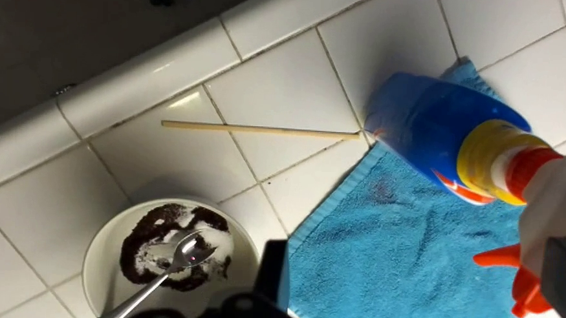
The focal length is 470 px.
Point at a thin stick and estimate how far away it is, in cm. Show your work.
Location: (168, 123)
Edge pixels: (161, 123), (361, 136)
Size in pixels = √((361 − 161)² + (136 − 123)²) = 200 px
Real size ≈ 18.6 cm
Distance = focal length × real size / size in pixels = 470 × 18.6 / 200 = 43.7 cm
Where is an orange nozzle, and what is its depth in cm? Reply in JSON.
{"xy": [504, 256], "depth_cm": 26.2}
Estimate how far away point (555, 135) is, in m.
0.50
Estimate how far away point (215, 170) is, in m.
0.45
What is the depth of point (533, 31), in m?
0.46
